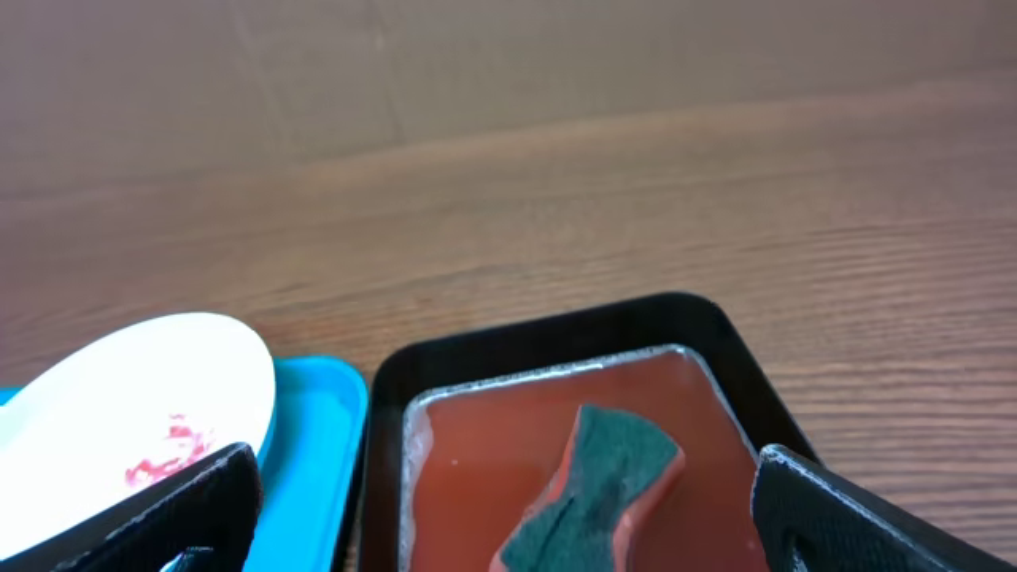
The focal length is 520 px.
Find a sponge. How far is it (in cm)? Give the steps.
Pixel: (623, 459)
Edges: (549, 484), (634, 533)
Apparent span = sqrt((634 - 549)**2 + (533 - 484)**2) = 98 px
Physical span ~ 4.3 cm
Depth = focal length * physical span / apparent span = 520 * 4.3 / 98 = 22.8 cm
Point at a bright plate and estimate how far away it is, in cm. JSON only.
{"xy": [161, 394], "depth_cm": 31.9}
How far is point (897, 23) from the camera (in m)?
0.515
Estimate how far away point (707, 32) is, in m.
0.527
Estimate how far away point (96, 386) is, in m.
0.327
